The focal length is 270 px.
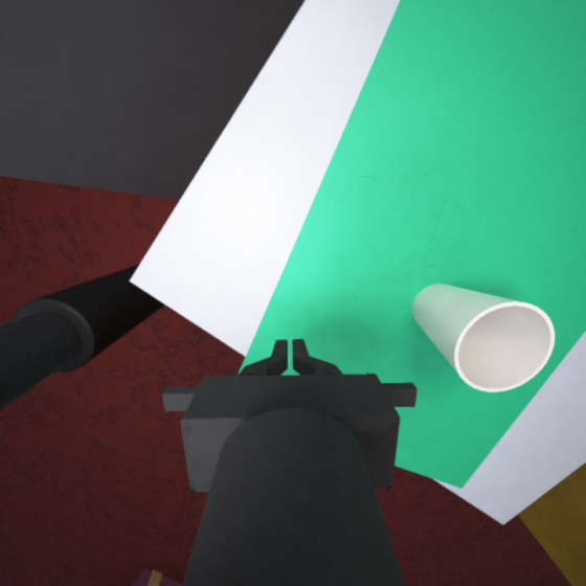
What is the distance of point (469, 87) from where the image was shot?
26.1 cm

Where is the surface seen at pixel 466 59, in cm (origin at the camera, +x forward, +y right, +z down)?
(25.5, 16.2, -21.9)

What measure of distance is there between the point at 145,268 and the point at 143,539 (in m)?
2.062

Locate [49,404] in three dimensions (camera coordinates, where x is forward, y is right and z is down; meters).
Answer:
(1.315, -1.177, 0.539)

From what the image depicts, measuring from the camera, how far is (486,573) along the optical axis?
1.727 meters

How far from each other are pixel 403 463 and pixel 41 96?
0.656 metres

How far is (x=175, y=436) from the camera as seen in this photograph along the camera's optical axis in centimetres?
138.4

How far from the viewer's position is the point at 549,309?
32.7 cm

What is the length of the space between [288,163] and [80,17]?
0.286 meters

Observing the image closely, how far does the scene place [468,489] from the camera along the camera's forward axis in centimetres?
40.7

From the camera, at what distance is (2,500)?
1477 millimetres

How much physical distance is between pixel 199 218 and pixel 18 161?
264mm

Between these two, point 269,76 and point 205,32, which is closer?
point 269,76

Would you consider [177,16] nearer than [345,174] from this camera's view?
No

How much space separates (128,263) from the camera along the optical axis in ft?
3.721

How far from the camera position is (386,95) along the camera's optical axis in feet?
0.859

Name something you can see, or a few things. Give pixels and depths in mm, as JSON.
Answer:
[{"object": "cup", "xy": [490, 340], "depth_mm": 273}]

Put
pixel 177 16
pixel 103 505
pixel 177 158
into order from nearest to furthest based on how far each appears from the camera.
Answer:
pixel 177 16
pixel 177 158
pixel 103 505
